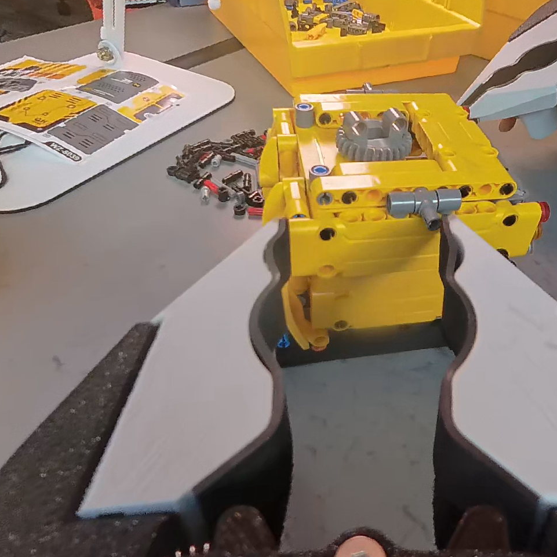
What is the depth value of the white stand @ (56, 180)?
[A] 357 cm
[B] 75 cm
[C] 164 cm
[D] 34 cm
D
What is the depth value of the yellow brick-built block model @ (377, 189)?
[A] 7 cm
[B] 15 cm
B
What is the depth value of the spot at (441, 262)?
[A] 7 cm
[B] 13 cm
B
What is the depth value of the spot at (185, 133)?
[A] 39 cm
[B] 9 cm
[C] 19 cm
[D] 4 cm
A
What is the depth value of the spot at (183, 478)?
[A] 7 cm
[B] 3 cm
[C] 2 cm
[D] 4 cm
A
What is the depth value of the spot at (497, 341)?
[A] 4 cm
[B] 1 cm
[C] 8 cm
[D] 2 cm
C
From where this photo was taken, how far away is the spot at (213, 364)?
[A] 4 cm
[B] 9 cm
[C] 2 cm
B
